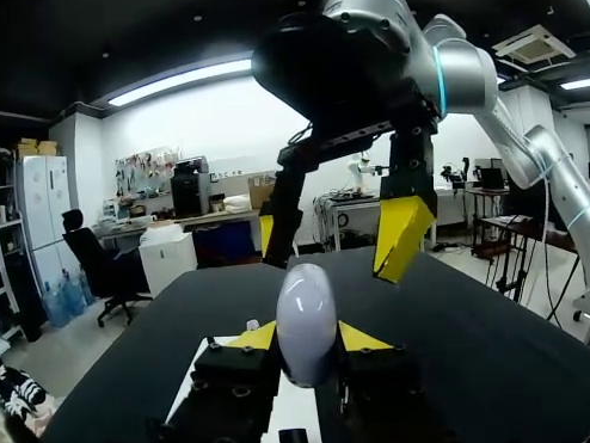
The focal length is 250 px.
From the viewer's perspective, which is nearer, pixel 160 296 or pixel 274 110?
pixel 160 296

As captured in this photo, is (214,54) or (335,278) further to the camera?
(214,54)

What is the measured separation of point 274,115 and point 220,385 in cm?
325.9

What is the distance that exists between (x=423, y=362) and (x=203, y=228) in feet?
9.054

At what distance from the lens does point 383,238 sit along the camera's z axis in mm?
109

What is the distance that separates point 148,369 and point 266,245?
28.5 cm

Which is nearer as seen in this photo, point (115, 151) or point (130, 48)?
point (130, 48)

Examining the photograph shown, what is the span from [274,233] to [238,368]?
0.123 meters

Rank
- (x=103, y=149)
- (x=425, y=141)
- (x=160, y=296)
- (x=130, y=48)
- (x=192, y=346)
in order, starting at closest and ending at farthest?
(x=425, y=141)
(x=192, y=346)
(x=160, y=296)
(x=130, y=48)
(x=103, y=149)

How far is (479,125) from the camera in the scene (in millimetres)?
2996

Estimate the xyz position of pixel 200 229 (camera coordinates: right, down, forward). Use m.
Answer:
(-1.070, 0.089, 2.703)

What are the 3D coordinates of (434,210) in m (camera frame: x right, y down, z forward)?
(0.066, -0.006, 0.107)

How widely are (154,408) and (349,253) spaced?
0.611 m

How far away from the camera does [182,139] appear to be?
3003 millimetres

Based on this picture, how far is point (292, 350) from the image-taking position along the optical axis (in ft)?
0.271

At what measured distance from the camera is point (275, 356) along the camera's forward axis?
0.276 ft

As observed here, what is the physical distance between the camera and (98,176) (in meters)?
2.912

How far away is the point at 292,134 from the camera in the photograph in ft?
9.930

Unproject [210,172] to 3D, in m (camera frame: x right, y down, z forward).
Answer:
(-1.073, -0.624, 3.047)

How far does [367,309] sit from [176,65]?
3422 mm

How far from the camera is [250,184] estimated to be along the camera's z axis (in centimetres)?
246.2

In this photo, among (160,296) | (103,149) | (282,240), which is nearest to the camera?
(282,240)

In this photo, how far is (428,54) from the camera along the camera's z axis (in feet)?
0.667
